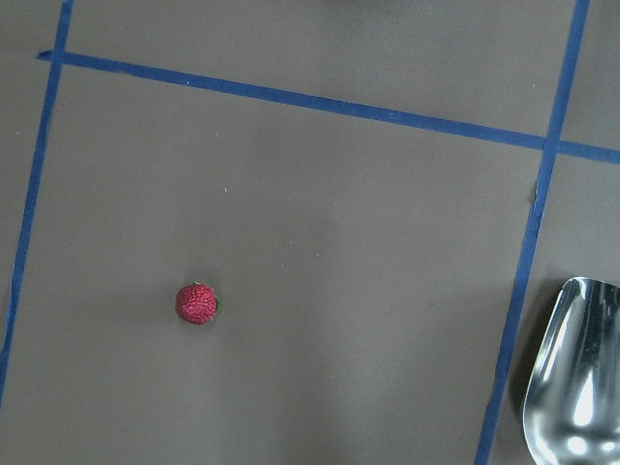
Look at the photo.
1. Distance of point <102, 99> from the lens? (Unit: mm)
363 millimetres.
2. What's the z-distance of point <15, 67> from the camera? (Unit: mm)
368 millimetres.
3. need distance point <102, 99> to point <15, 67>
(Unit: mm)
79 millimetres.
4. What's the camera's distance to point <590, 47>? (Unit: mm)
335 millimetres.
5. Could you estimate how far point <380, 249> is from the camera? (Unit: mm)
350 millimetres.
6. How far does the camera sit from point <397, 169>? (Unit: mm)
348 millimetres.
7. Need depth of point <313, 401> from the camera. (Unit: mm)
357 millimetres.
